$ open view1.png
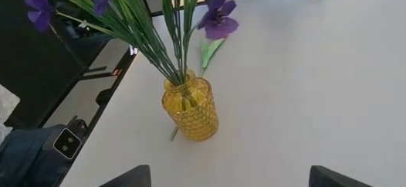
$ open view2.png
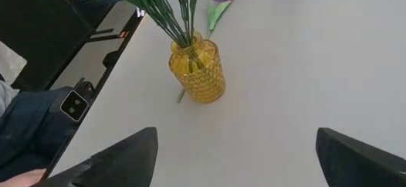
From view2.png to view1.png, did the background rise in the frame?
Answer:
no
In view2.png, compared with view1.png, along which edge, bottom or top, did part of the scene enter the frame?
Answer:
bottom
